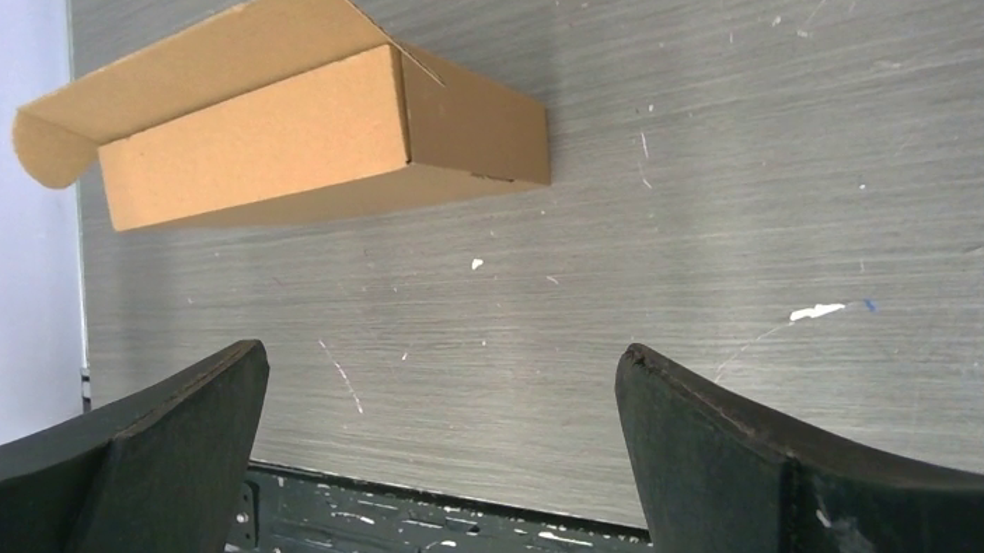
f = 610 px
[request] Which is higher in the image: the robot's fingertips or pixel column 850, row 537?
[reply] The robot's fingertips.
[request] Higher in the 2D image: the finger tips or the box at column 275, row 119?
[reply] The box at column 275, row 119.
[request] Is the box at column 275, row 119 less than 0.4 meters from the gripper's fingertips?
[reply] Yes.
